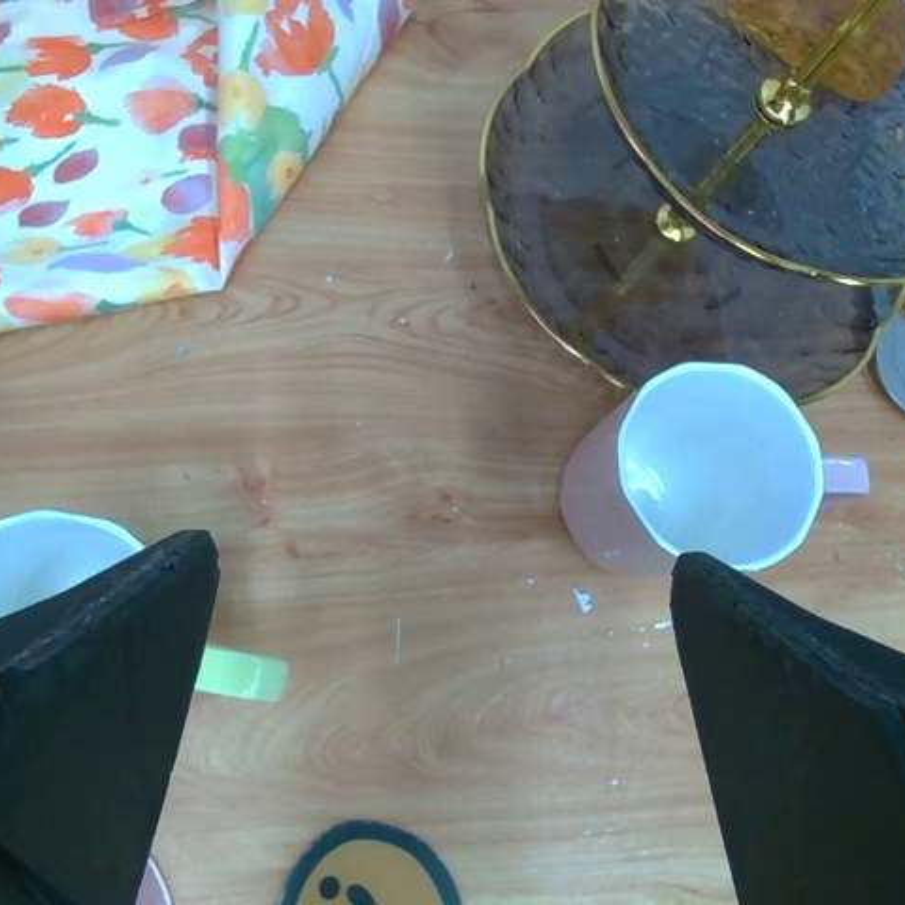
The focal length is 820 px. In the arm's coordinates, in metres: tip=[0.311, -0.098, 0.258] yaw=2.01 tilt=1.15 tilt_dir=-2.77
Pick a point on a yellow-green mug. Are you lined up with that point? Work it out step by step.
Yellow-green mug: at (40, 551)
Going straight down, the gripper lands at: (370, 637)
Offset right in the picture: about -0.122 m
Offset up in the picture: about 0.021 m
Picture right, in the arm's axes = (cos(yaw), sin(yaw)) = (cos(2.01), sin(2.01)) = (-0.425, 0.905)
Picture up, in the arm's axes = (-sin(yaw), cos(yaw)) = (-0.905, -0.425)
Move = offset right * picture right + offset up * picture up = -0.122 * (-0.425, 0.905) + 0.021 * (-0.905, -0.425) = (0.033, -0.119) m
Target = tip + move = (0.311, -0.098) + (0.033, -0.119) = (0.344, -0.217) m
Distance to move = sqrt(0.033^2 + (-0.119)^2) = 0.123 m
Lined up (within 0.02 m)? 0.123 >= 0.02, so no
